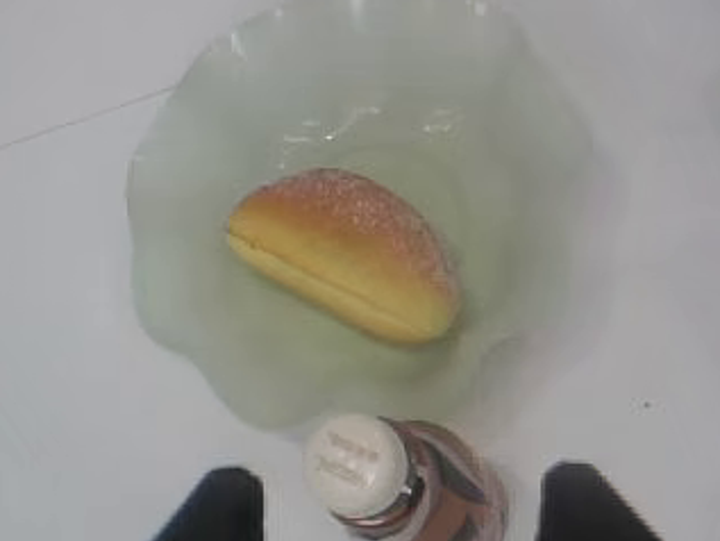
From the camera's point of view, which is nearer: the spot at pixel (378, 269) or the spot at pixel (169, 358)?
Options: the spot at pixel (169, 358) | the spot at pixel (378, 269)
the spot at pixel (378, 269)
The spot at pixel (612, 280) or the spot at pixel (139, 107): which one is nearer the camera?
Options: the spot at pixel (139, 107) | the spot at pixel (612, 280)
the spot at pixel (612, 280)
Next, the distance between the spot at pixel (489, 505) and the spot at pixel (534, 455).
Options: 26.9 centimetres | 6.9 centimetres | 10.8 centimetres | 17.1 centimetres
6.9 centimetres
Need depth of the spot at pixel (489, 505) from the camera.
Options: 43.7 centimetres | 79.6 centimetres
43.7 centimetres
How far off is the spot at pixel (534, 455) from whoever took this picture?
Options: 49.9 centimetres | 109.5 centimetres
49.9 centimetres
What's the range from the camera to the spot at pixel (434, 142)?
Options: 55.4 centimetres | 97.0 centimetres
55.4 centimetres
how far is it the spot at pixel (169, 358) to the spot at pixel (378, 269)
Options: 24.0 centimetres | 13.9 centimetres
13.9 centimetres
